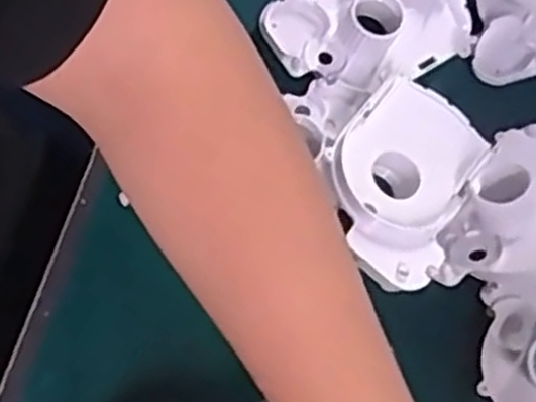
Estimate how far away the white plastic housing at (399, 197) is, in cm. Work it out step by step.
Edge pixels: (435, 93), (364, 269)
Real span ~ 9.0 cm
Span in the image = sqrt((435 - 364)**2 + (269 - 93)**2) = 190 px
Focal length ~ 810 px
Depth = focal length * real span / span in the image = 810 * 9.0 / 190 = 38.4 cm
